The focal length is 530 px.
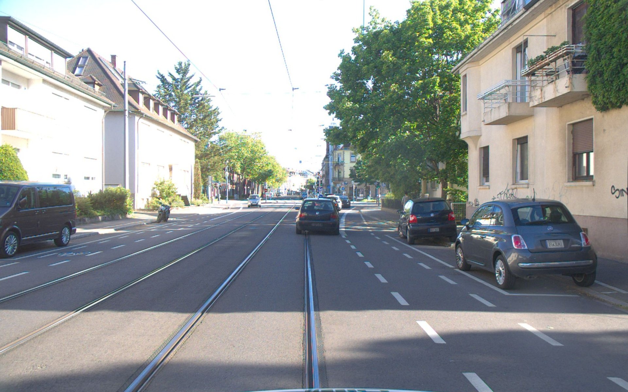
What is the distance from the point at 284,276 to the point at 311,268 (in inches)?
59.2

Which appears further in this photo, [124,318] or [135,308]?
[135,308]

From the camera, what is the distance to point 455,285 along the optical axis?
9.34 metres

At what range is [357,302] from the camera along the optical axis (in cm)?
774

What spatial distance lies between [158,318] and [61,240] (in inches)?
465

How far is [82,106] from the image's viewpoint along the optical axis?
31.3 m

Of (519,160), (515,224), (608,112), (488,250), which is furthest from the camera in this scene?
(519,160)

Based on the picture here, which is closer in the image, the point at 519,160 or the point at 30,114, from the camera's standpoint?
the point at 519,160

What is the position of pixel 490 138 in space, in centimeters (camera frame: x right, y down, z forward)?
(674, -202, 2081)

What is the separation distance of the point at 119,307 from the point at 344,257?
22.0 feet

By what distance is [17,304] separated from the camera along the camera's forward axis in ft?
24.6

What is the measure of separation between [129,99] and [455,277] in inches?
1521

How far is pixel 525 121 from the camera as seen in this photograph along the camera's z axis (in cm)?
1741

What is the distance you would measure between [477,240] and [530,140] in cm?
788

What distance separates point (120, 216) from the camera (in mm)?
32014

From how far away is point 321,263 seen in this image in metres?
11.8

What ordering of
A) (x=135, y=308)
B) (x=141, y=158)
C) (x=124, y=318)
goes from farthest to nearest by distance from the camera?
(x=141, y=158) > (x=135, y=308) > (x=124, y=318)

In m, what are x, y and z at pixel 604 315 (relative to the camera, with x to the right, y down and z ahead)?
(3.88, 1.58, 7.18)

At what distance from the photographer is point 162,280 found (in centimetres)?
951

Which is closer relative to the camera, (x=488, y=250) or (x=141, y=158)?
(x=488, y=250)

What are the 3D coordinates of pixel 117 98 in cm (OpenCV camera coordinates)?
(-1614, -724, 4226)

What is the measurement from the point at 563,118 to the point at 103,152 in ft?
94.1

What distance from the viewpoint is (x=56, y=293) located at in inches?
331
